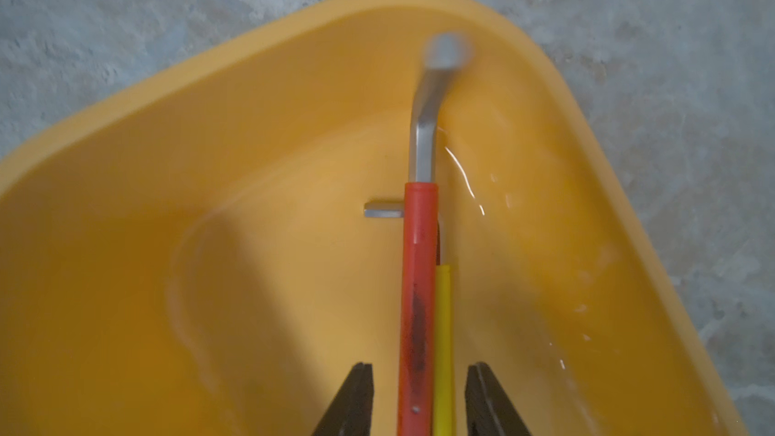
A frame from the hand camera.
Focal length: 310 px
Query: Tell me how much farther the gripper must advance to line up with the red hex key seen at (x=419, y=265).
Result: 3.5 cm
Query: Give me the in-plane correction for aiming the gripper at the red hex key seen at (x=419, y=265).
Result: 0.2 cm left / 1.1 cm up
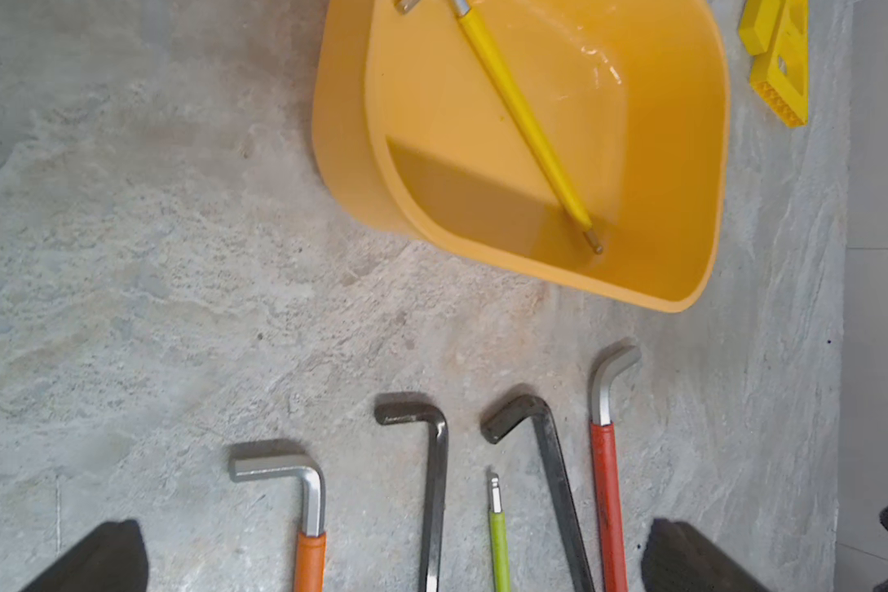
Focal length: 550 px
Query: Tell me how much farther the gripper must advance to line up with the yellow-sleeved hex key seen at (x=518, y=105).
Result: 22.4 cm
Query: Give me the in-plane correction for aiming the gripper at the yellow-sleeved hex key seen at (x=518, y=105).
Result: 6.4 cm right / 1.2 cm up
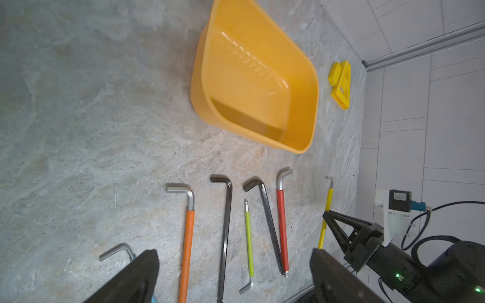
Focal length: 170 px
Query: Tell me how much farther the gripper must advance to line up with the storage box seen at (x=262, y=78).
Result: 28.6 cm
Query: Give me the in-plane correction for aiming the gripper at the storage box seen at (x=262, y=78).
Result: 5.2 cm right / 7.1 cm up
